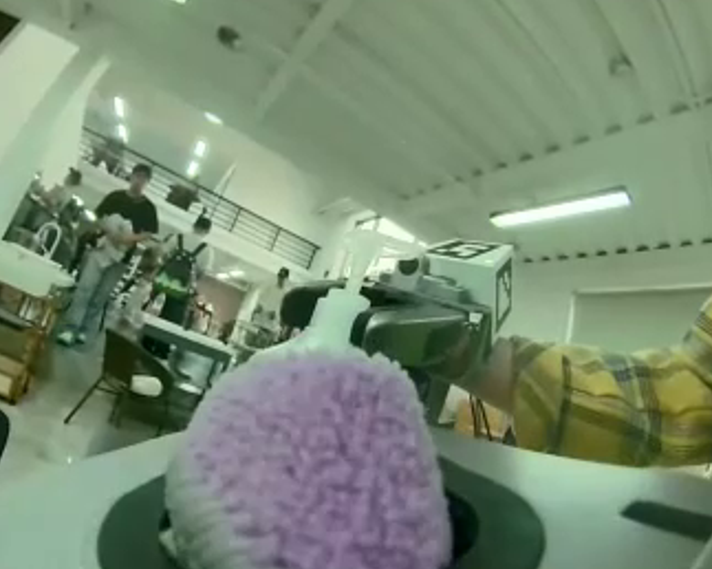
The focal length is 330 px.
the surface at (5, 122) depth from viewpoint: 6.3 feet
camera depth of the surface at (437, 190): 11.5 feet
distance from camera to the surface at (349, 67): 7.2 feet
the surface at (38, 36) depth value: 5.9 feet
farther from viewpoint the surface at (320, 1) vs the surface at (252, 95): the surface at (252, 95)
distance from camera to the surface at (49, 3): 5.2 feet
3D dist the surface at (320, 1) to the surface at (49, 3): 8.4 feet
